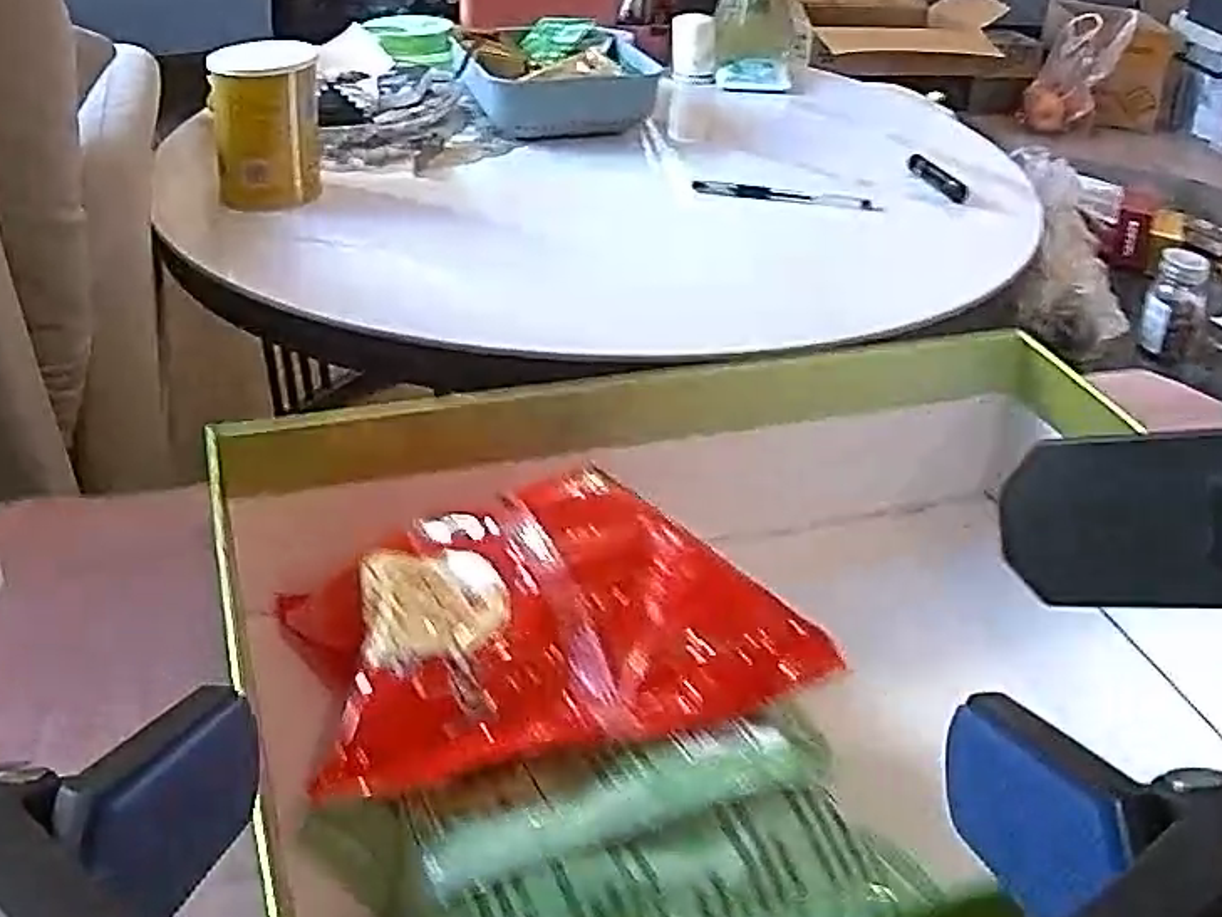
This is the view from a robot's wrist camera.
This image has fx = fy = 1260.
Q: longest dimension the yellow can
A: about 13.1cm
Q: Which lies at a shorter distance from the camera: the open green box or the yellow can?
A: the open green box
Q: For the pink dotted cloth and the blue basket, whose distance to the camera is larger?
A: the blue basket
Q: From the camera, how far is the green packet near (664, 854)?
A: about 25.0cm
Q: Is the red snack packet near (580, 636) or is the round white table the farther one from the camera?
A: the round white table
